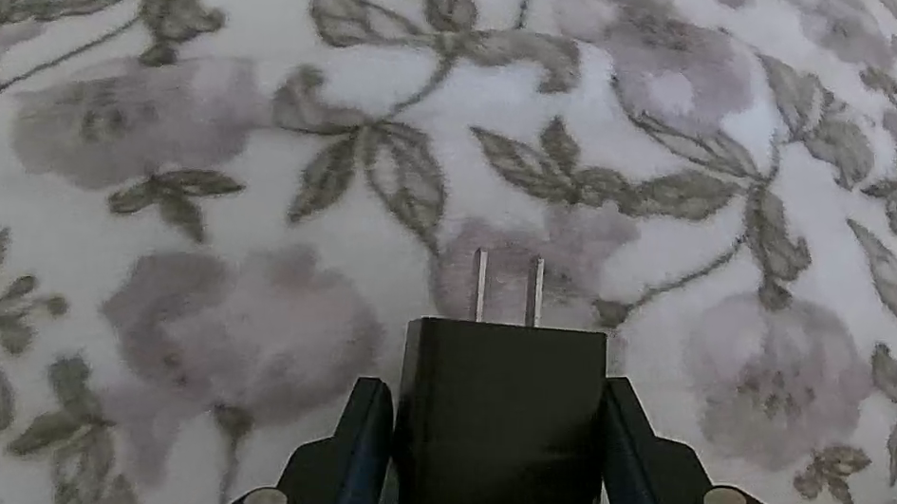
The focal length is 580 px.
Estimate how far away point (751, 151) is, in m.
0.185
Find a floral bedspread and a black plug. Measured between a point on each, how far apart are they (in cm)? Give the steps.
Floral bedspread: at (155, 62), depth ≈ 14.6 cm
Black plug: at (497, 417), depth ≈ 10.0 cm
Gap in the image plane ≈ 13.0 cm
Depth gap = 14.6 − 10.0 = 4.6 cm
Straight-line distance = √(gap in the image plane² + depth gap²) = √(13.0² + 4.6²) = 13.8 cm
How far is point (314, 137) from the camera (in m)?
0.149
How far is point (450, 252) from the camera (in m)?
0.149
